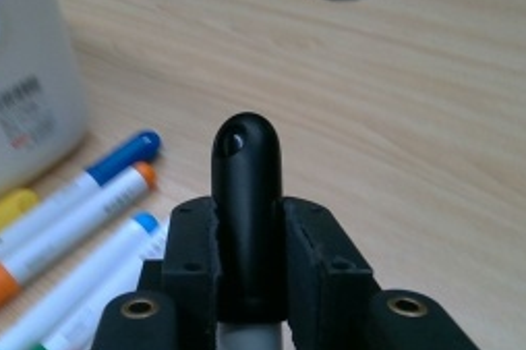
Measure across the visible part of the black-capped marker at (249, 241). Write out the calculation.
Actual size ≈ 4.6 cm
Endpoints: (243, 112), (253, 321)
Size in the image = √((253 - 243)² + (321 - 112)²) = 209 px
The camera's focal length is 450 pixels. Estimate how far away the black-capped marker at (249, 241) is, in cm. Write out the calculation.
Distance = focal length · actual size / size in the image = 450 · 4.6 / 209 = 9.9 cm
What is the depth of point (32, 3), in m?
0.196
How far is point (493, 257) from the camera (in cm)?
20.8
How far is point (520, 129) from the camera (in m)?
0.259
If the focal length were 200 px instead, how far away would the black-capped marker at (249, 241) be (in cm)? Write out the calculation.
Distance = focal length · actual size / size in the image = 200 · 4.6 / 209 = 4.4 cm
